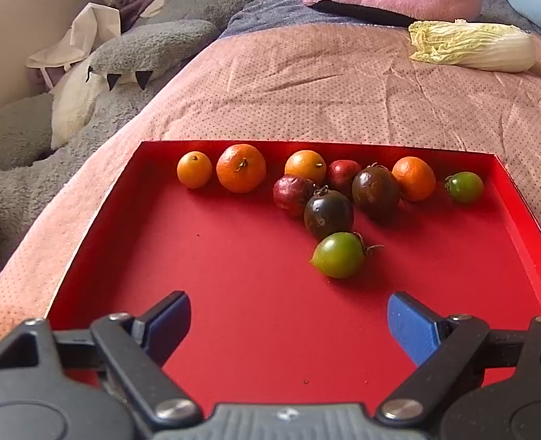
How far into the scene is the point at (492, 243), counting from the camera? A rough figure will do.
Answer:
28cm
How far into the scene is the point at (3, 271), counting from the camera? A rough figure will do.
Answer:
29cm
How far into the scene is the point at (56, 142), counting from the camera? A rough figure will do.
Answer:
88cm
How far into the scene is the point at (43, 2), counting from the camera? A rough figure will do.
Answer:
103cm
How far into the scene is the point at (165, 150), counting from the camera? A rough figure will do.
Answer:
34cm
